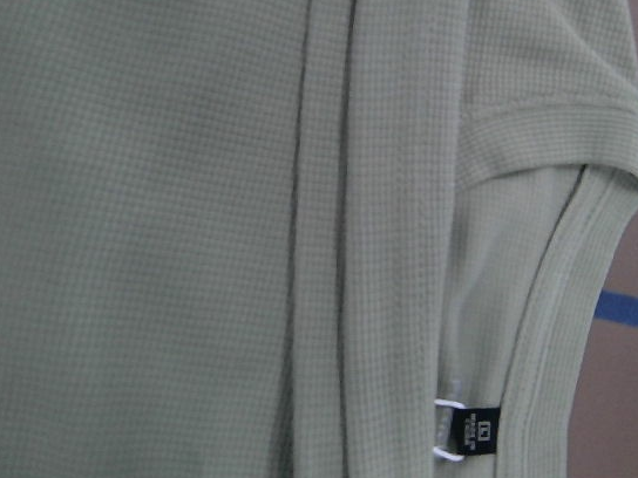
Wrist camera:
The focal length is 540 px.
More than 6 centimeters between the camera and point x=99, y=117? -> Yes.
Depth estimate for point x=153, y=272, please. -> 15 centimeters.
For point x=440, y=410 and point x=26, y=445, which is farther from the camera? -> Point x=440, y=410.
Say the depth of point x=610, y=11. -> 17 centimeters.
